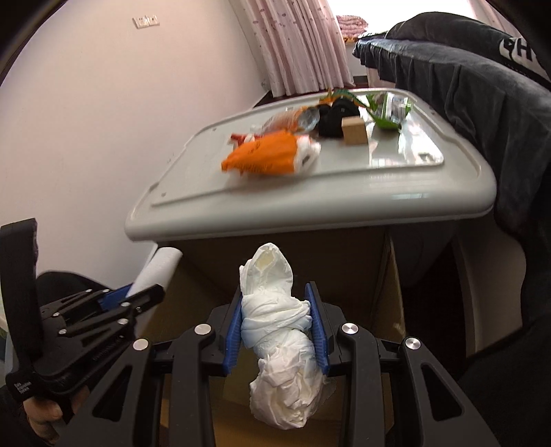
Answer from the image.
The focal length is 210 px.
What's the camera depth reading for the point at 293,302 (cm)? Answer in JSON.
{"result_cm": 9.6}
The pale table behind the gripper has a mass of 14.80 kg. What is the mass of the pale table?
14.80 kg
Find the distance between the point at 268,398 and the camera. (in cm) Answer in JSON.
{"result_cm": 6.8}
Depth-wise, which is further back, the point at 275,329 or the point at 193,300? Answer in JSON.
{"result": "point at 193,300"}
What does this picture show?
A black robotic gripper holds a crumpled white plastic bag or wrapper above an open bin or box, with a pale table behind it holding a pile of assorted items.
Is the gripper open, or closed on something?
It is closed on a crumpled white item.
